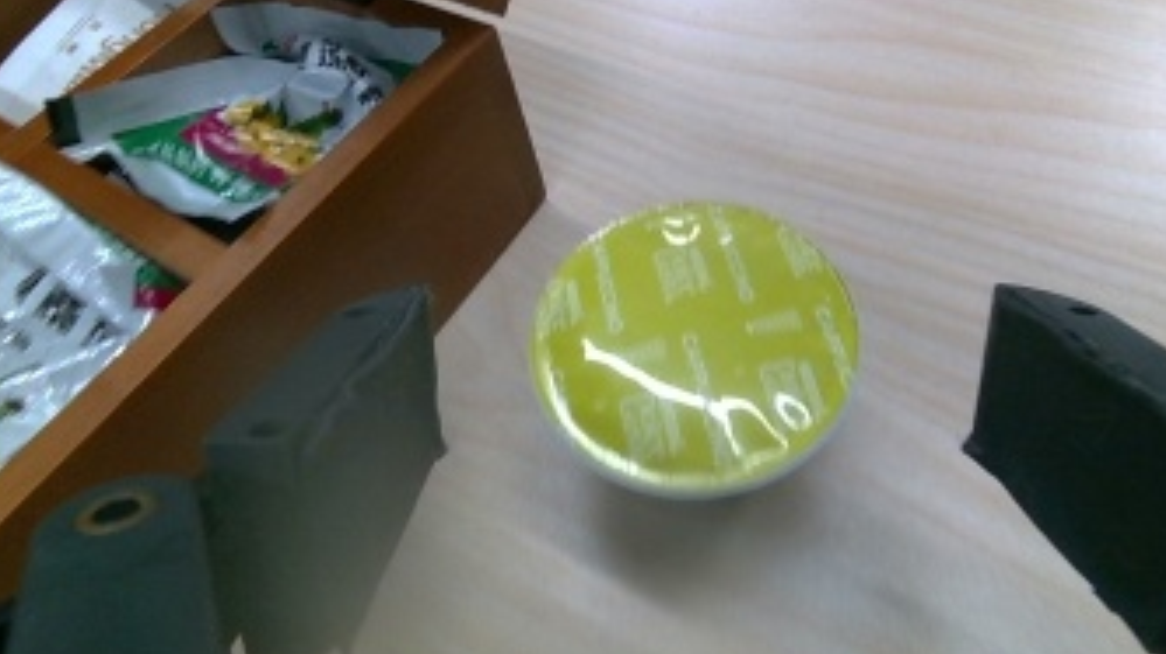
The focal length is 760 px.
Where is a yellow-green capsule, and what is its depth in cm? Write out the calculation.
Position in the image: (695, 344)
Edges: (587, 238), (805, 456)
Span in the image = √((805 - 587)² + (456 - 238)²) = 308 px
Actual span ≈ 4.5 cm
Distance = focal length · actual span / span in the image = 760 · 4.5 / 308 = 11.1 cm
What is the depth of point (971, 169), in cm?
17.8
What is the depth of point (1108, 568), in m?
0.07
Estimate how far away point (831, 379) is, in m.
0.10
